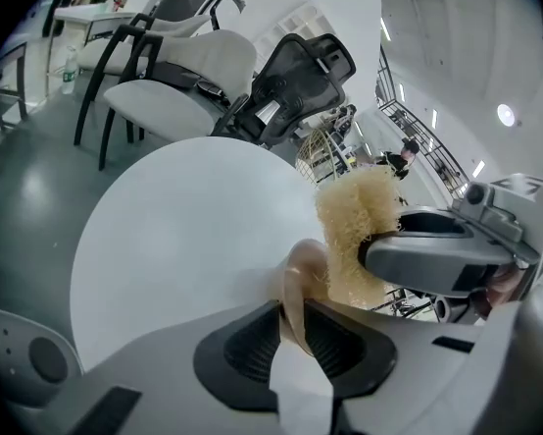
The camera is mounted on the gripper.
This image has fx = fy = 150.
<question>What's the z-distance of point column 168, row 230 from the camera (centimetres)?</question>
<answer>Approx. 11.5 centimeters</answer>
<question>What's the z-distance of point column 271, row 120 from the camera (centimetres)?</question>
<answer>Approx. 91.9 centimeters</answer>
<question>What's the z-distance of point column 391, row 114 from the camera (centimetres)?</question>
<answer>Approx. 350.3 centimeters</answer>
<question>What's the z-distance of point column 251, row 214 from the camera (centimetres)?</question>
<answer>Approx. 19.3 centimeters</answer>
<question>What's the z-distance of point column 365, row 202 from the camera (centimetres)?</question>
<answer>Approx. 6.9 centimeters</answer>
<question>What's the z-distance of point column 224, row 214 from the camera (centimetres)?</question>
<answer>Approx. 16.5 centimeters</answer>
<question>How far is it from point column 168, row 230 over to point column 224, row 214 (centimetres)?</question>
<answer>Approx. 6.3 centimeters</answer>
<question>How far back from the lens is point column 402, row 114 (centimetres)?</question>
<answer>Approx. 327.2 centimeters</answer>
